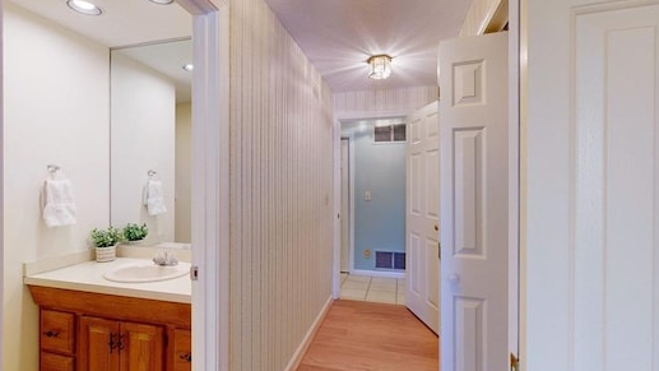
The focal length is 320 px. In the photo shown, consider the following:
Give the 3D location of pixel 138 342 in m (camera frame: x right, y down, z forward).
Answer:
(-0.98, 0.80, 1.58)

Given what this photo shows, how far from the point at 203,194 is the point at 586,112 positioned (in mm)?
1175

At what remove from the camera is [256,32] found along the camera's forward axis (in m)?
1.66

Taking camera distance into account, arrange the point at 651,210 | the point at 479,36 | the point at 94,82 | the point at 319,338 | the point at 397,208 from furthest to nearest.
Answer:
the point at 397,208 → the point at 319,338 → the point at 94,82 → the point at 479,36 → the point at 651,210

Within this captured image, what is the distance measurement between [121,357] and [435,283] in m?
2.50

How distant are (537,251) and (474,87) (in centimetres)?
109

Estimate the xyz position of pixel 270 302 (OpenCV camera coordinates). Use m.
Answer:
(-0.35, 0.69, 1.87)

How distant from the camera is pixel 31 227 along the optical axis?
1.74 m

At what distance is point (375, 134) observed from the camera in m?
4.73

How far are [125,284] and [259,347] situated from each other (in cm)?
77

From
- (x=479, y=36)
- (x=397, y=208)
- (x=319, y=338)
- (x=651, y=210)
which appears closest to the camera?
(x=651, y=210)

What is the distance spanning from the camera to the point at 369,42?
2.34m

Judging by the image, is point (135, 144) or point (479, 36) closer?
point (479, 36)

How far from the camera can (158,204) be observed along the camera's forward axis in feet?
7.55

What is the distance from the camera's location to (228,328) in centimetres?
136

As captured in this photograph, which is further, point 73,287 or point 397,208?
point 397,208

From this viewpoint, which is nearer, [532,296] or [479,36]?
[532,296]

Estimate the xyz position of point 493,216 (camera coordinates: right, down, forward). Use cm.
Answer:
(72, 13, 146)

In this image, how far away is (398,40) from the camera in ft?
7.61

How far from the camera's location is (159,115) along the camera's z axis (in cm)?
230

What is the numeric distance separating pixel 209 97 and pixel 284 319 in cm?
152

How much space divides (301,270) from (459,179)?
4.70 feet

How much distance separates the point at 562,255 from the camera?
0.60 metres
